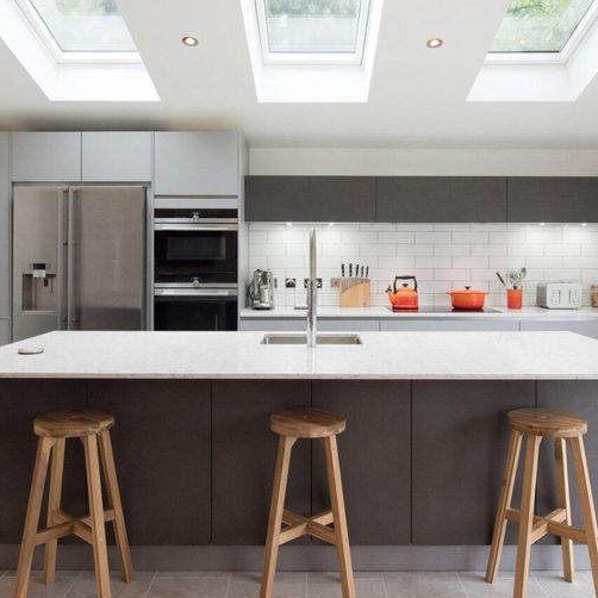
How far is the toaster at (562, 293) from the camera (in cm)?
518.8
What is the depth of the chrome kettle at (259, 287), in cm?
524.6
